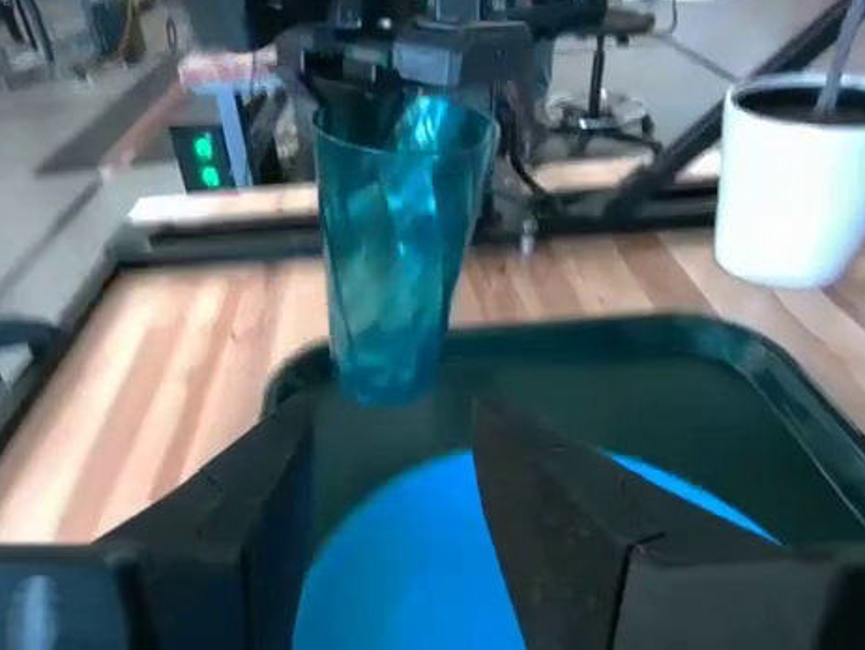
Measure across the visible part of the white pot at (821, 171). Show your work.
True span: about 15.7 cm
Opposite edges: (820, 287), (834, 82)
Span in pixels = sqrt((834 - 820)^2 + (287 - 82)^2) = 205 px
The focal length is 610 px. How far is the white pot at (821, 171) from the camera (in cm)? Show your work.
Depth = focal length * true span / span in pixels = 610 * 15.7 / 205 = 46.7 cm
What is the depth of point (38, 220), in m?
2.88
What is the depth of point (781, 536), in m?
0.32
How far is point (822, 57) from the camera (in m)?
0.49
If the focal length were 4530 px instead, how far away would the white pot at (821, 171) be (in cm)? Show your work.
Depth = focal length * true span / span in pixels = 4530 * 15.7 / 205 = 346.9 cm
